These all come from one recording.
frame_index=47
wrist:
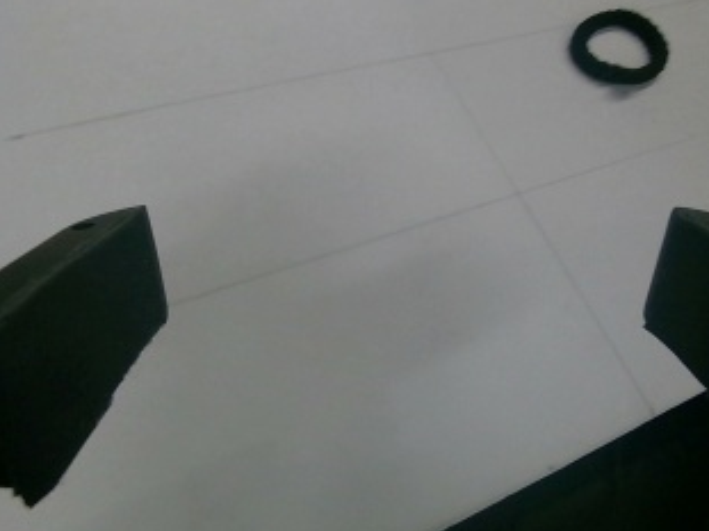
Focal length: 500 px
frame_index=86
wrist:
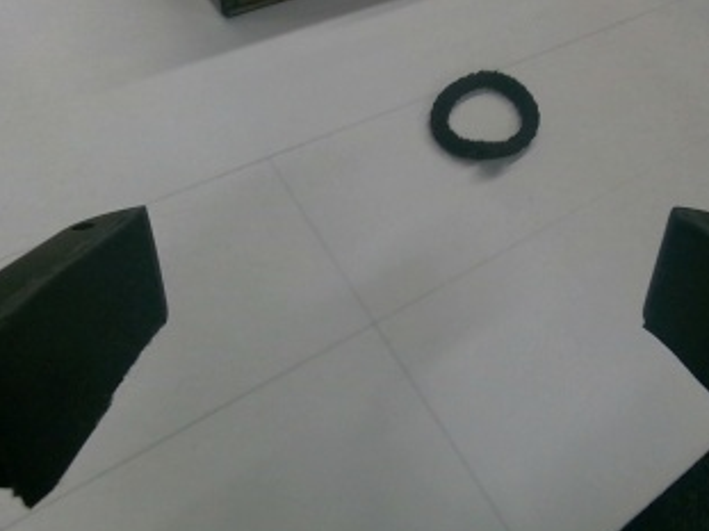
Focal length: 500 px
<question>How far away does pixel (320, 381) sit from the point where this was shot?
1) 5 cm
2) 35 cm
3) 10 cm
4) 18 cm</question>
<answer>4)</answer>
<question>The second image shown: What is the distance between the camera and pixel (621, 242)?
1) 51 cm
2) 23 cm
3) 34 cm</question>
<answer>2)</answer>
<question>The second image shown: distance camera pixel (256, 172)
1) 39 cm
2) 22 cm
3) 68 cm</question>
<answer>2)</answer>
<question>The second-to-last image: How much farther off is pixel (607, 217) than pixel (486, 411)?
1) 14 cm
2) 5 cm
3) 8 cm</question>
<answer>2)</answer>
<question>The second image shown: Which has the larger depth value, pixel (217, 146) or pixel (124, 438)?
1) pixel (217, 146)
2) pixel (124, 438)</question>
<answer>1)</answer>
